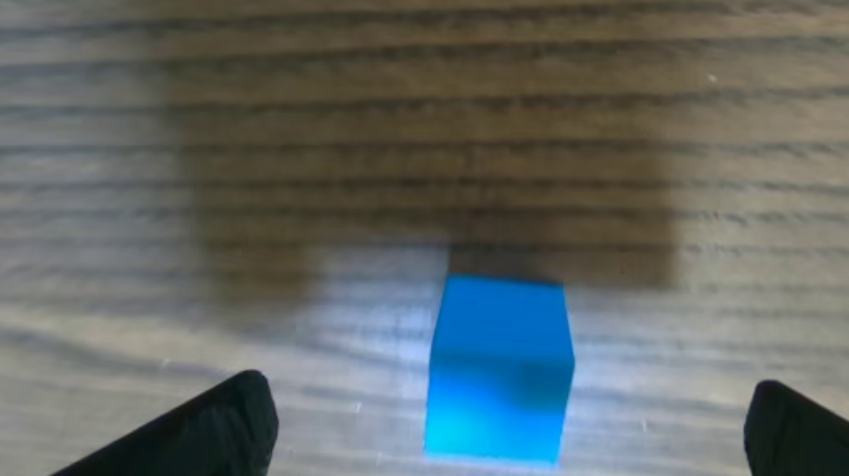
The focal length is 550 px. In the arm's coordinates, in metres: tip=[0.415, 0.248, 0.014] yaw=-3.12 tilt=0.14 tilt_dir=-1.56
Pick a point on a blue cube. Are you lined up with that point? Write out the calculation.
Blue cube: at (500, 368)
Spot straight below the gripper: (509, 400)
Gap right in the image ≈ -0.002 m
Gap up in the image ≈ 0.007 m
Image right, in the arm's axes = (cos(yaw), sin(yaw)) = (cos(-3.12), sin(-3.12)) = (-1.000, -0.022)
Image up, in the arm's axes = (-sin(yaw), cos(yaw)) = (0.022, -1.000)
Move = gap right × image right + gap up × image up = -0.002 × (-1.000, -0.022) + 0.007 × (0.022, -1.000) = (0.002, -0.007) m
New position = tip + move = (0.415, 0.248) + (0.002, -0.007) = (0.417, 0.241) m
Distance to move = √(0.002² + (-0.007)²) = 0.007 m
Lined up (within 0.02 m)? 0.007 < 0.02, so yes
